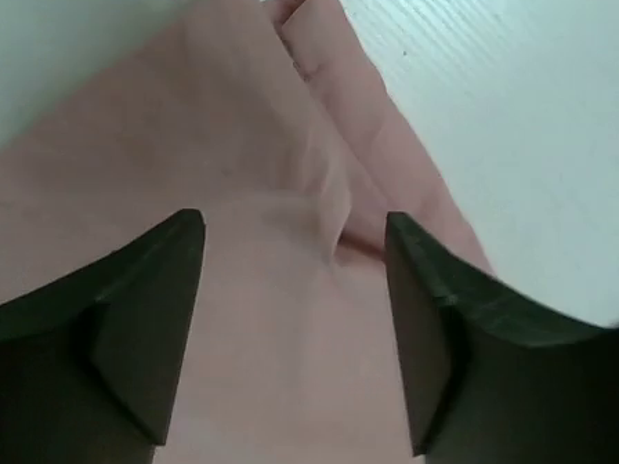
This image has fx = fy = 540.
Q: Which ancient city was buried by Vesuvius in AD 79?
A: Pompeii
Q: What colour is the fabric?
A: Dusty pink
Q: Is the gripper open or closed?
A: Open
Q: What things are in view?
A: A folded pink fabric on a pale surface and two dark gripper fingers.
